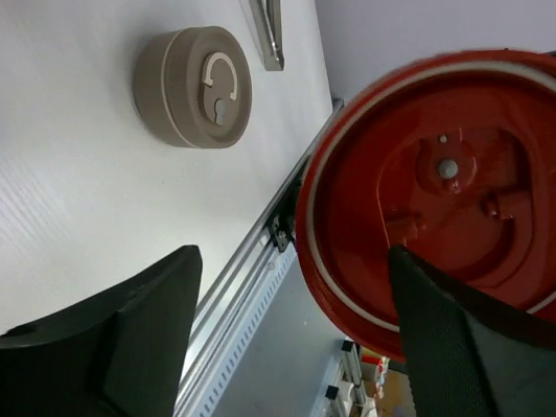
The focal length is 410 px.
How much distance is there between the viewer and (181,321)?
0.420 ft

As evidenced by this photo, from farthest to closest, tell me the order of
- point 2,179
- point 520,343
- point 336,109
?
point 336,109 > point 2,179 > point 520,343

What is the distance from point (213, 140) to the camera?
15.30 inches

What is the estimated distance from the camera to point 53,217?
0.317 m

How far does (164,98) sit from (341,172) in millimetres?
260

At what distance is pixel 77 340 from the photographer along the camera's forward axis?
0.228 feet

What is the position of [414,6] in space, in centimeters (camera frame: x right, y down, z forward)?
(24.6, -36.4, 72.0)

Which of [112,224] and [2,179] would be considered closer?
[2,179]

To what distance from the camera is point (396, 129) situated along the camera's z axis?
14.0 centimetres

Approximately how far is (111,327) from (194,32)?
338mm

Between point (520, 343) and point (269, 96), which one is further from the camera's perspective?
point (269, 96)

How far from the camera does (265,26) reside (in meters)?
0.551

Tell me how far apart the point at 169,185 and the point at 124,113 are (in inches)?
3.58

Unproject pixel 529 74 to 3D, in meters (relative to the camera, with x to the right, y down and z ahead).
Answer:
(0.079, -0.042, 0.125)

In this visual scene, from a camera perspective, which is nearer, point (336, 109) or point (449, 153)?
point (449, 153)

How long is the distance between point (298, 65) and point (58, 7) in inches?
17.38

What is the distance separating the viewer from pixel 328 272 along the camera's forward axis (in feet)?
0.512

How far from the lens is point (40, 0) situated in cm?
29.4

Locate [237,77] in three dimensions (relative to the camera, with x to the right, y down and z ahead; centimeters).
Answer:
(-4.2, -13.5, 42.1)

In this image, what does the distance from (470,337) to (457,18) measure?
77.7cm

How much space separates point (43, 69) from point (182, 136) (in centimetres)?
12.1

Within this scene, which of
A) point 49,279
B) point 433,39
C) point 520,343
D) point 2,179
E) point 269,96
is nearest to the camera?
point 520,343

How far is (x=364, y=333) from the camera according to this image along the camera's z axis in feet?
0.508
